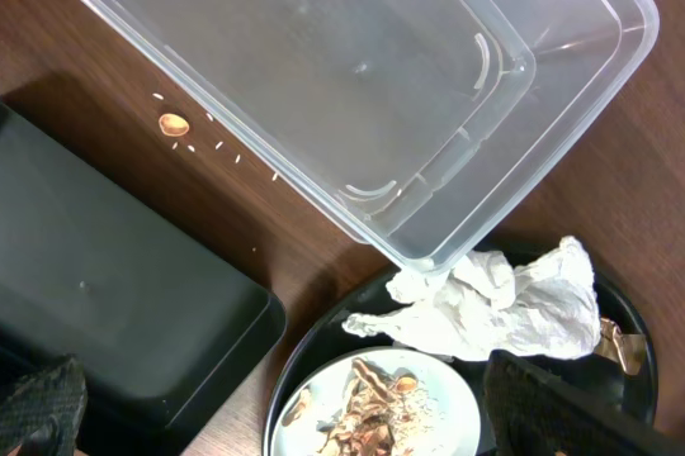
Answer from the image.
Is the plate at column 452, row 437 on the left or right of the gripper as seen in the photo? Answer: Right, no doubt.
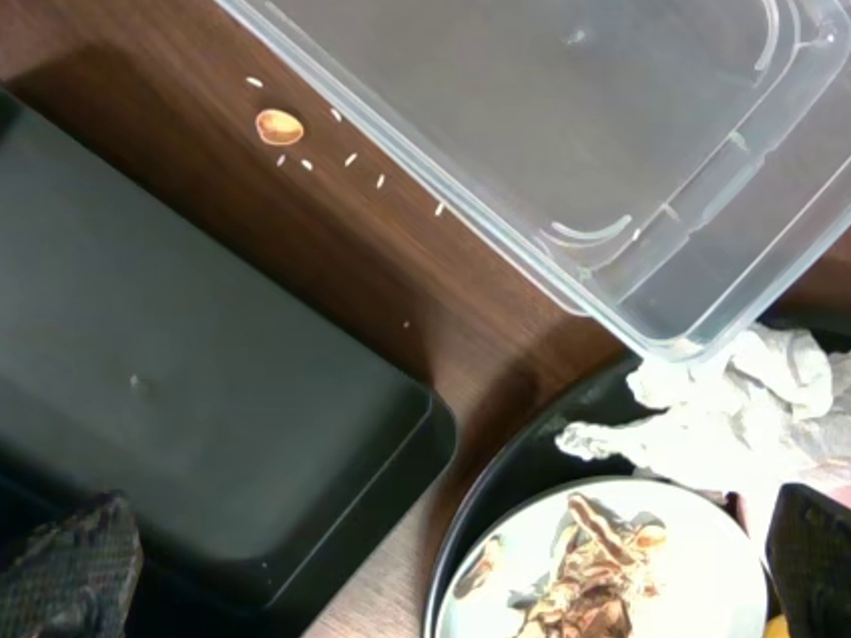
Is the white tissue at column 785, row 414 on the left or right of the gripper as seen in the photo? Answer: Right, no doubt.
